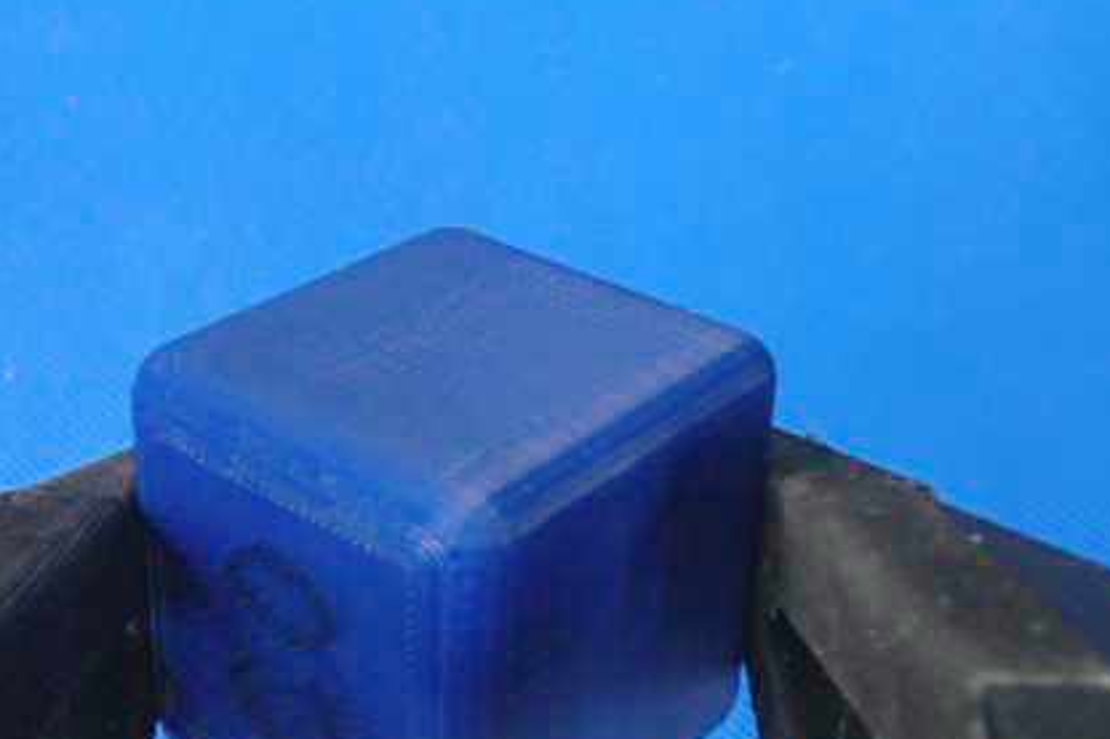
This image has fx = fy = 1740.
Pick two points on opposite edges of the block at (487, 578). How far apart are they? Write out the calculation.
Actual size ~ 5.0 cm
Edges: (154, 545), (746, 604)
Size in the image = sqrt((746 - 154)**2 + (604 - 545)**2) = 595 px
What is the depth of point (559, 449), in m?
0.127
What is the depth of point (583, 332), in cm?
14.3
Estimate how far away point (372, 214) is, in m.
0.258
